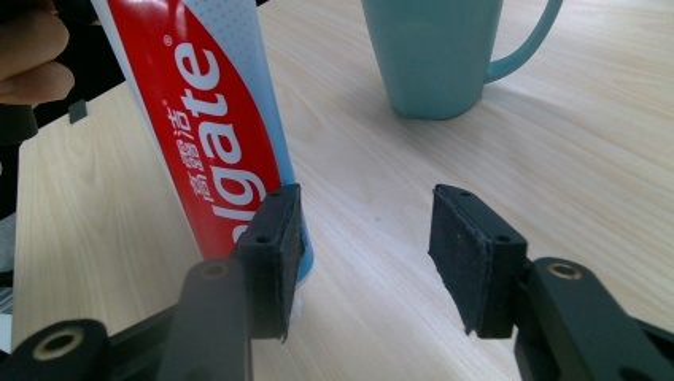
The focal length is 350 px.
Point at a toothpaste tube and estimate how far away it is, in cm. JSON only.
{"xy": [186, 43], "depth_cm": 10.1}
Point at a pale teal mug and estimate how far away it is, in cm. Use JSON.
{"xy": [431, 35], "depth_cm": 19.7}
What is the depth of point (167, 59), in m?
0.103
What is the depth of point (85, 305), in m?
0.228
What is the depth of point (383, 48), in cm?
21.9
